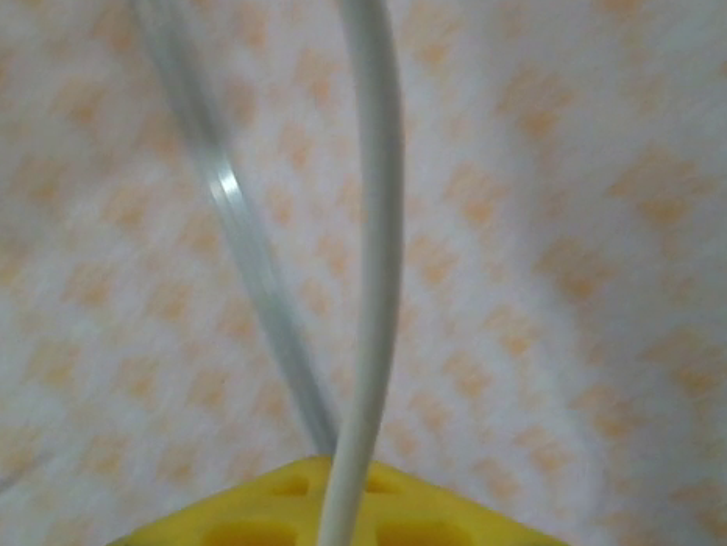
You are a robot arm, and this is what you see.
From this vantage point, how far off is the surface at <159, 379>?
71.6 centimeters
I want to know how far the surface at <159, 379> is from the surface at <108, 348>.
7.3 centimeters
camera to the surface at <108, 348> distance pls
67.6 centimeters
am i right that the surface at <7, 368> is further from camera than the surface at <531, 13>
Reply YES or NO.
YES
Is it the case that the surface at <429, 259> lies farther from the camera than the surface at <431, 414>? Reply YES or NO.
NO
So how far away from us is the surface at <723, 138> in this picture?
32.5 centimeters
